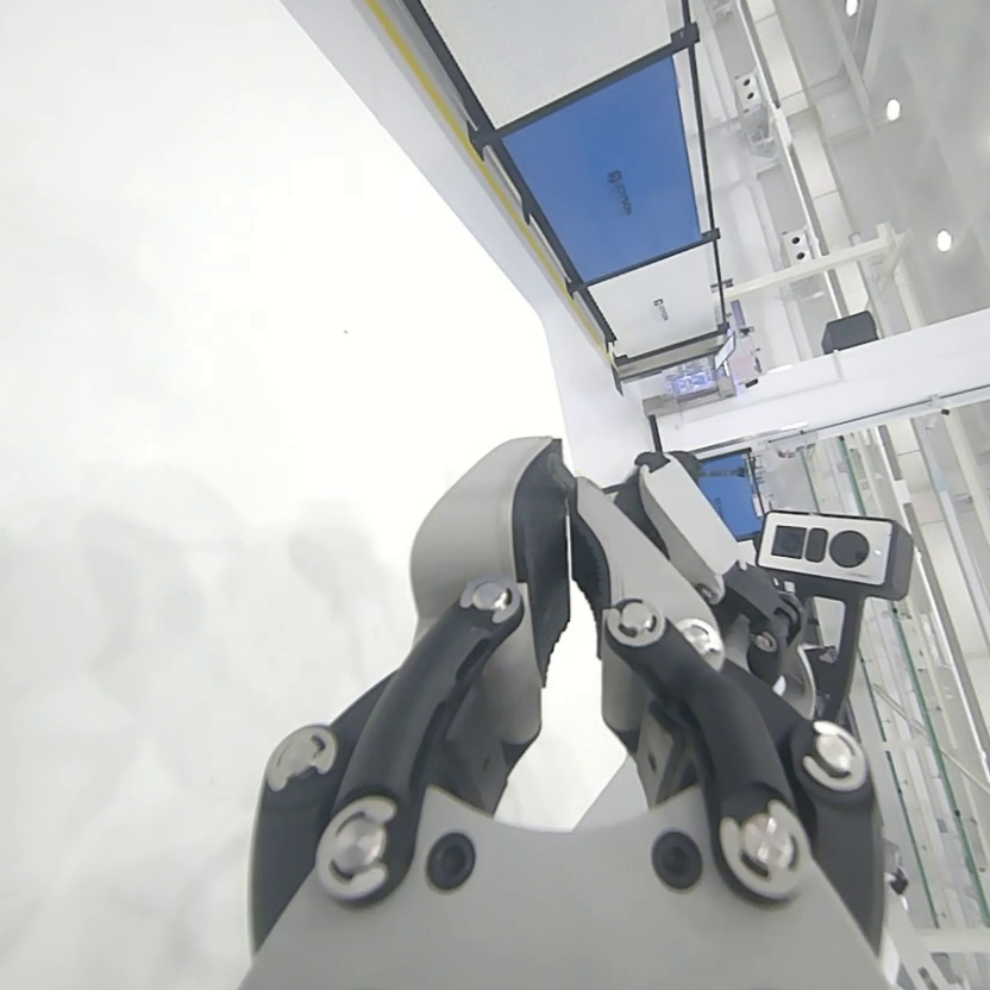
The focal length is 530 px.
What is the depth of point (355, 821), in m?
0.061
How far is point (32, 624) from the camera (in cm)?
15.5
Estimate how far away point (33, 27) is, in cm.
18.6
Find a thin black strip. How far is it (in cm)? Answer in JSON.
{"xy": [687, 36], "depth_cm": 157.4}
